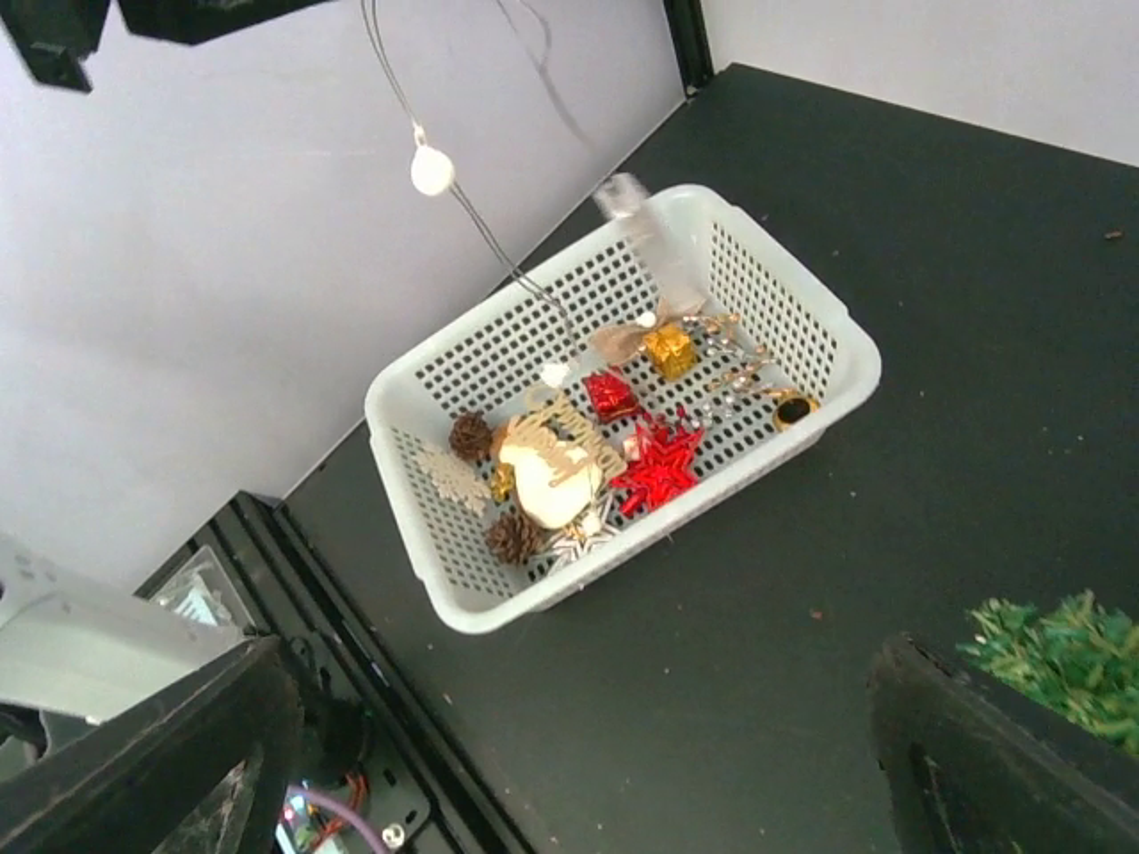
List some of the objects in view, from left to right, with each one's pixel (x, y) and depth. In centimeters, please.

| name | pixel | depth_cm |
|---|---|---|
| white snowflake ornament | [452, 479] | 60.5 |
| brown pine cone | [470, 436] | 63.3 |
| white plastic basket | [484, 362] | 63.2 |
| gold gift box ornament | [502, 481] | 62.0 |
| brown pine cone | [513, 538] | 57.3 |
| red gift box ornament | [609, 395] | 59.8 |
| red gift box ornament | [661, 472] | 56.5 |
| gold gift box ornament | [671, 351] | 59.4 |
| green artificial plant | [1079, 660] | 24.2 |

